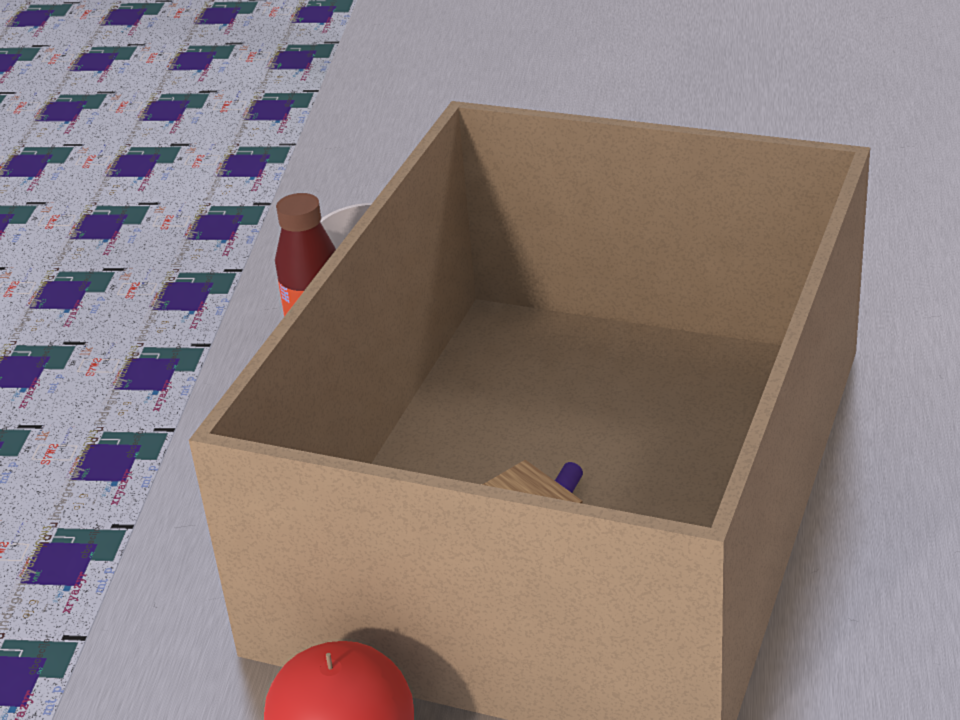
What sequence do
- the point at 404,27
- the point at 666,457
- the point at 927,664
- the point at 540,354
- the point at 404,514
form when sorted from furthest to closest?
the point at 404,27
the point at 540,354
the point at 666,457
the point at 927,664
the point at 404,514

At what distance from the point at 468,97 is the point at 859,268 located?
1.742 ft

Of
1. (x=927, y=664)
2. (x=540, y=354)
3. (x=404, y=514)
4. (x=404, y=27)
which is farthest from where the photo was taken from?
(x=404, y=27)

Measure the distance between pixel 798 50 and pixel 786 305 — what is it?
48.2cm

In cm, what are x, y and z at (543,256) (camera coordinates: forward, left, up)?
(127.7, -4.7, 7.7)

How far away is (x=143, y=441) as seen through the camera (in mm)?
2242

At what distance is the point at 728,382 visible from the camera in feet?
3.993

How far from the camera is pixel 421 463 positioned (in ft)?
3.839

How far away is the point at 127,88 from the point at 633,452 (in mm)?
2116

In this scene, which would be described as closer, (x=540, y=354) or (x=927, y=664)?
(x=927, y=664)

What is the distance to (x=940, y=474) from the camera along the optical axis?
1126 millimetres

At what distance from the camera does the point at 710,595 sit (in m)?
0.868

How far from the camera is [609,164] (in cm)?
120.9

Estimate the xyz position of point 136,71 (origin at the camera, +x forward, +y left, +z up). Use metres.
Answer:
(3.121, 0.627, 0.527)

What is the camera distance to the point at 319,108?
160.4cm

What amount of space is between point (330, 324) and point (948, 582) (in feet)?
1.355

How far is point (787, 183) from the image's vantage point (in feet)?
3.828

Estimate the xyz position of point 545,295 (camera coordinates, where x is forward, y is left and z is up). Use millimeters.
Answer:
(1298, -50, 49)

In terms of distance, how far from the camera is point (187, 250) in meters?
2.613

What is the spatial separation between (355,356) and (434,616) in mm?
228

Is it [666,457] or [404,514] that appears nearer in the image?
[404,514]

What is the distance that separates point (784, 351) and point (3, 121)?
2.311 m

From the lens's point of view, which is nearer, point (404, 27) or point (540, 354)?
point (540, 354)
